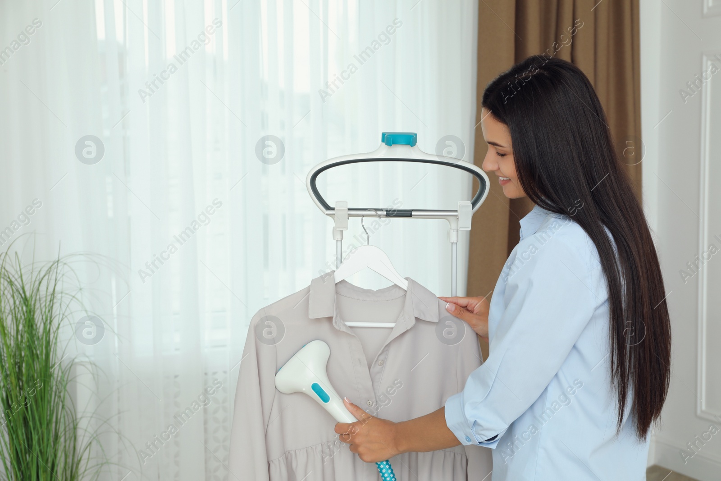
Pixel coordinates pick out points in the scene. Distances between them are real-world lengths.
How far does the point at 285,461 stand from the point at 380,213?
0.56 m

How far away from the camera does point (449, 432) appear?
0.99 metres

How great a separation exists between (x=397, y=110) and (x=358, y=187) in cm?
34

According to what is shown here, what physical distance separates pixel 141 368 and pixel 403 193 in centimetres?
116

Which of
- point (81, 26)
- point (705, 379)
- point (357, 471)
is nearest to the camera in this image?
point (357, 471)

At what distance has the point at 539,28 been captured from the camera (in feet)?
7.32

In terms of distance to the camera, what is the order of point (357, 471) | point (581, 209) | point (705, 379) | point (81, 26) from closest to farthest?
point (581, 209)
point (357, 471)
point (81, 26)
point (705, 379)

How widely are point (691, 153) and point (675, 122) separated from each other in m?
0.18

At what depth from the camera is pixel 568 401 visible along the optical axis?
96cm

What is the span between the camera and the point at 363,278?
2148 mm

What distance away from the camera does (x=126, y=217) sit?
1.84m

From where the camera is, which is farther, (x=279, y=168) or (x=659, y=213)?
(x=659, y=213)

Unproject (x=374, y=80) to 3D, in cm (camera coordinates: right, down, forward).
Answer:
(6, -62, 212)

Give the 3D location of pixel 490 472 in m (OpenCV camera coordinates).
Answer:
(0.28, 0.50, 1.18)

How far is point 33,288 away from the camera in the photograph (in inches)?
67.6

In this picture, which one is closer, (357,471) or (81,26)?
(357,471)

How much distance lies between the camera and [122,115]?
182cm

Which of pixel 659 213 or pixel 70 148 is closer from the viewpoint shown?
pixel 70 148

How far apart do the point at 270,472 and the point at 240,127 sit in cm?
124

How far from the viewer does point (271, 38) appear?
1.98 meters

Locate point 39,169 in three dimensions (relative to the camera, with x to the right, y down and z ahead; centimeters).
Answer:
(-104, -23, 178)

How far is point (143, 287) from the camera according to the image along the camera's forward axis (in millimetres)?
1875

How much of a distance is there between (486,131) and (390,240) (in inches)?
45.1
